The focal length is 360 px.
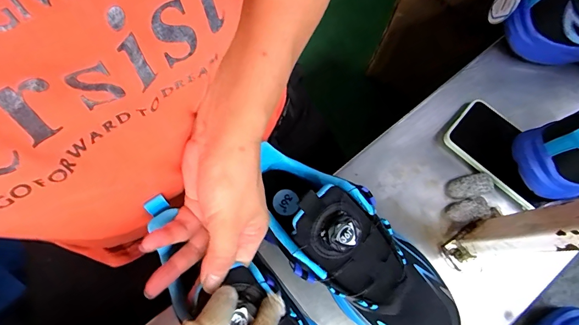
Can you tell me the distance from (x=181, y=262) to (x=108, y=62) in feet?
0.55

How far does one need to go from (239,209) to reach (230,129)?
0.05 meters

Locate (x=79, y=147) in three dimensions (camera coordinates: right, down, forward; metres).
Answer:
(-0.110, -0.008, 0.190)

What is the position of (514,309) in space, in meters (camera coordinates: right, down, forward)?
(0.240, 0.157, 0.385)

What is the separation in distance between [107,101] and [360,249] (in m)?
0.21

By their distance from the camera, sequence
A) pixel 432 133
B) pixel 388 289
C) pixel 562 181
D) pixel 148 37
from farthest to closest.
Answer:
1. pixel 432 133
2. pixel 562 181
3. pixel 388 289
4. pixel 148 37

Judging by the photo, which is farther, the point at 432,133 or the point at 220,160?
the point at 432,133

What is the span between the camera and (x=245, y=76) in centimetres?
25.2

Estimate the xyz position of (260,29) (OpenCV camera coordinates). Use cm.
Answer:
(-2.0, -9.2, 25.0)

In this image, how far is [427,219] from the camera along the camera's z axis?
406mm

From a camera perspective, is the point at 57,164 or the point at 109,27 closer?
the point at 109,27

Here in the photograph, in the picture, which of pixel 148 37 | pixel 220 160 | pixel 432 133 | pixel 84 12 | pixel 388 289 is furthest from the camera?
pixel 432 133

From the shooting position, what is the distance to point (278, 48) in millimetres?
255

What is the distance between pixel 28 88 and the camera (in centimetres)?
15.2

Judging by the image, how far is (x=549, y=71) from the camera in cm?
48.5

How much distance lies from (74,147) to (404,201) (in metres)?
0.33

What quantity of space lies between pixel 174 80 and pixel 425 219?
318 mm

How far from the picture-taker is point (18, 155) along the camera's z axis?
0.16 m

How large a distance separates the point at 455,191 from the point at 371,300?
0.590 ft

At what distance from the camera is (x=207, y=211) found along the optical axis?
249 millimetres

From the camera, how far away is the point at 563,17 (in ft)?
1.35

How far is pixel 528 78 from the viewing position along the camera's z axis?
48.8cm

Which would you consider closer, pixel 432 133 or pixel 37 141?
pixel 37 141
